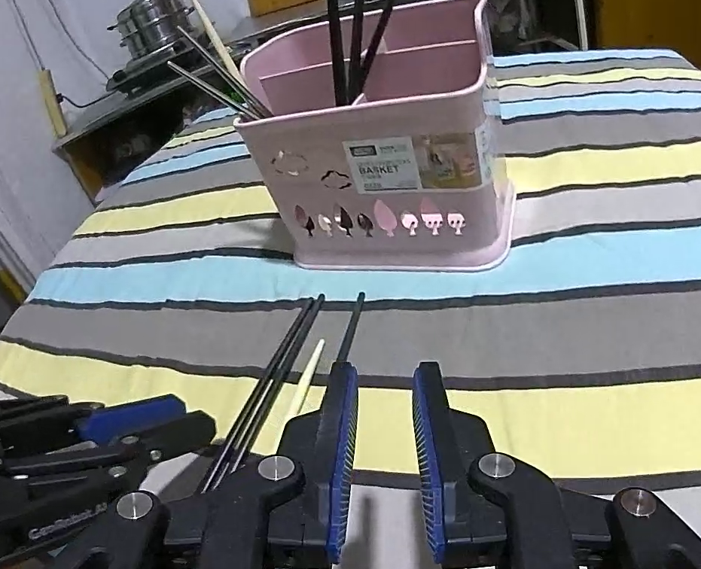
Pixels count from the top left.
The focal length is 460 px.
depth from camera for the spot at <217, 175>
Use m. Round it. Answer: The spot at <217, 175> sits about 0.46 m away.
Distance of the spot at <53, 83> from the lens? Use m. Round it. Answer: The spot at <53, 83> sits about 1.17 m away.
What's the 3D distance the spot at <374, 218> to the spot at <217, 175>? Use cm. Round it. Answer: approx 26 cm
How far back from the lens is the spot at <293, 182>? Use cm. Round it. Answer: It's roughly 27 cm from the lens.
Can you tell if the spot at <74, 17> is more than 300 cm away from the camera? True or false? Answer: False.
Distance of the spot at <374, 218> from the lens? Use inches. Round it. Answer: The depth is 11 in.
